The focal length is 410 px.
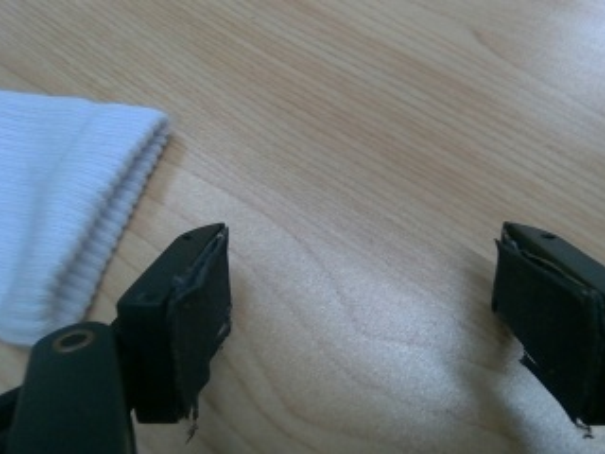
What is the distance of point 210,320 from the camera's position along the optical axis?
80mm

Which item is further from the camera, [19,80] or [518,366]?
[19,80]

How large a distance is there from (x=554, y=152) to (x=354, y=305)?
0.255ft

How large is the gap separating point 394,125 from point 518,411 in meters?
0.085

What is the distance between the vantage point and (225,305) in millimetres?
100

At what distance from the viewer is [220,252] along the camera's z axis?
0.086 meters

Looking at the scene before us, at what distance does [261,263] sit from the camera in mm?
112

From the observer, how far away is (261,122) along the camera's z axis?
131 mm

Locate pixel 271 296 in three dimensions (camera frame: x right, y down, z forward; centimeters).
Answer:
(-0.8, 1.8, 10.8)

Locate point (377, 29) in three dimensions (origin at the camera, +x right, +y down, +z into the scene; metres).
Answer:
(0.027, -0.071, 0.145)

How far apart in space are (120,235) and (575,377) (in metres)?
0.112

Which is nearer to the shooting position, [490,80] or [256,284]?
[256,284]

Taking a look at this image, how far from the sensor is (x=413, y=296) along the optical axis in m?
0.106

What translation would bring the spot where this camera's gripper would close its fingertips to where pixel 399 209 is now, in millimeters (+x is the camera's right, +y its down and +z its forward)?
(12, -12, 4)

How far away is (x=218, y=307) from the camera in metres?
0.084

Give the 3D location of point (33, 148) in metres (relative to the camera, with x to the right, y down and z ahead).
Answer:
(-0.079, -0.023, 0.126)

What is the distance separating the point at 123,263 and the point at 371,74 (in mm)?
97

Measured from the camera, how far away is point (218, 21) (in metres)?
0.151

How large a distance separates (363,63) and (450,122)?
0.119 ft

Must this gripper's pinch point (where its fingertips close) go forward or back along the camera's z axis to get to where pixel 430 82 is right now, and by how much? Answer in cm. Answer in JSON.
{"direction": "forward", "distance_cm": 2.2}

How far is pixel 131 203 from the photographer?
0.119 m

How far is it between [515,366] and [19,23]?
0.656 ft

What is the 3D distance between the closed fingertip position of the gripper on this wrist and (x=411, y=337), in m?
0.026

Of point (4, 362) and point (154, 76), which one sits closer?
point (4, 362)

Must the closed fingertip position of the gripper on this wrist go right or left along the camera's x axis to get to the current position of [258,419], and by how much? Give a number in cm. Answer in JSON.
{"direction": "left", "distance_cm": 2.6}
